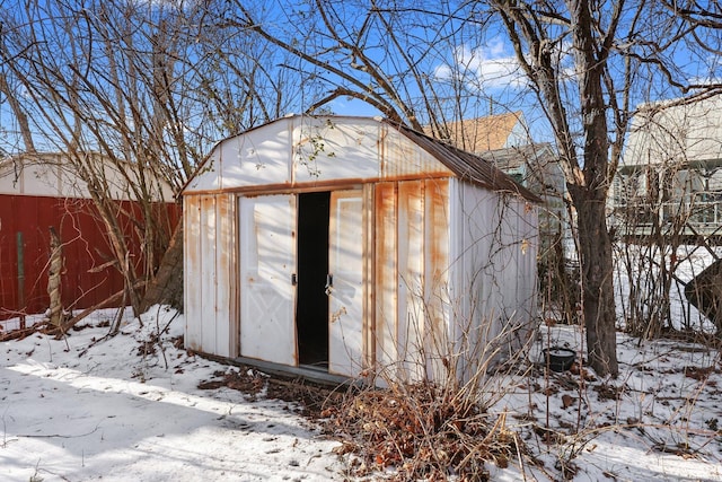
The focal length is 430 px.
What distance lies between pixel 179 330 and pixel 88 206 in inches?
127

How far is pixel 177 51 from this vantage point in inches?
277

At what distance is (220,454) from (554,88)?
16.0 feet

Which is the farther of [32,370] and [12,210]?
[12,210]

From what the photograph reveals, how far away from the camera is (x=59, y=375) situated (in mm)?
5152

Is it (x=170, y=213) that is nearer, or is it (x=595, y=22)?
(x=595, y=22)

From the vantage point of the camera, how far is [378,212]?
4.28 meters

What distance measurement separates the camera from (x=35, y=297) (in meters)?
7.48

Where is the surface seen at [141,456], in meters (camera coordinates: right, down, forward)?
(-1.66, 1.63, 3.22)

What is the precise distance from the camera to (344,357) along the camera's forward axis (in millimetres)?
4504

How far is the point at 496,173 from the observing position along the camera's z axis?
5.16 metres

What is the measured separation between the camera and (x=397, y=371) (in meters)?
3.39

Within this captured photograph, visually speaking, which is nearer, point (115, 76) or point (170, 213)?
point (115, 76)

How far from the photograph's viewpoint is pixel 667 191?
5.66 m

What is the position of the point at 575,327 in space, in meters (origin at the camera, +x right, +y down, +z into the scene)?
(3.14, 1.27, 6.24)

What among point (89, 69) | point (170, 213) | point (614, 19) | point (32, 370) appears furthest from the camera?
point (170, 213)

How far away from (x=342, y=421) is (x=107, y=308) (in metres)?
6.21

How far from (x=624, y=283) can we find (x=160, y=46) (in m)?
8.15

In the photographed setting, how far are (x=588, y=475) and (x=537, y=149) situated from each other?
364 cm

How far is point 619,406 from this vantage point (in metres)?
3.97

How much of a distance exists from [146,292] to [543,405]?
20.7ft

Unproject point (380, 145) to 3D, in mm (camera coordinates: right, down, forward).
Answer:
(197, -955, 4250)

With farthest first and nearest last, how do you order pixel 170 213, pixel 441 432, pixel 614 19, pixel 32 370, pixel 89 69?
pixel 170 213, pixel 89 69, pixel 32 370, pixel 614 19, pixel 441 432
